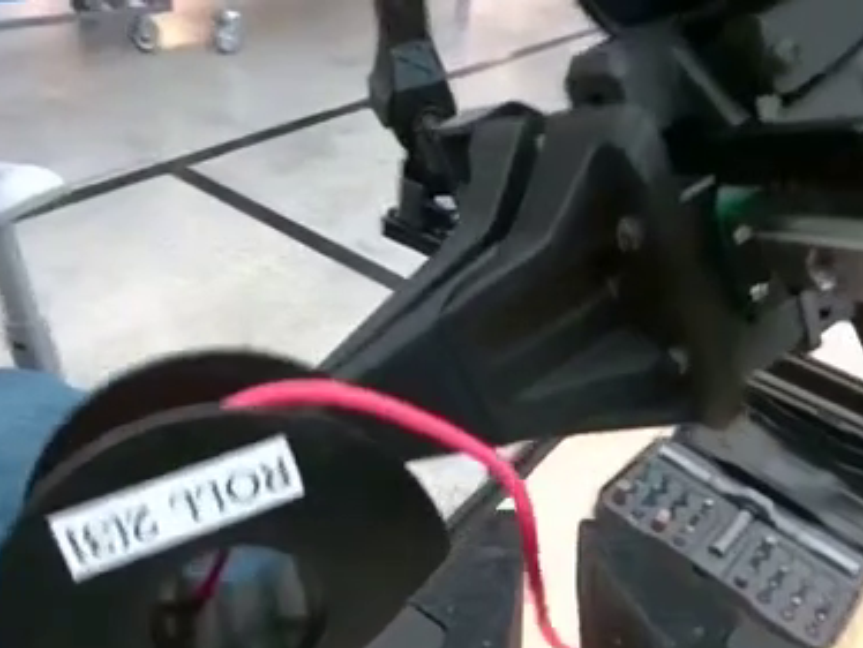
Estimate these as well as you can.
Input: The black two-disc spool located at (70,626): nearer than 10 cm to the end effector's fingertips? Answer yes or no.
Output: Yes
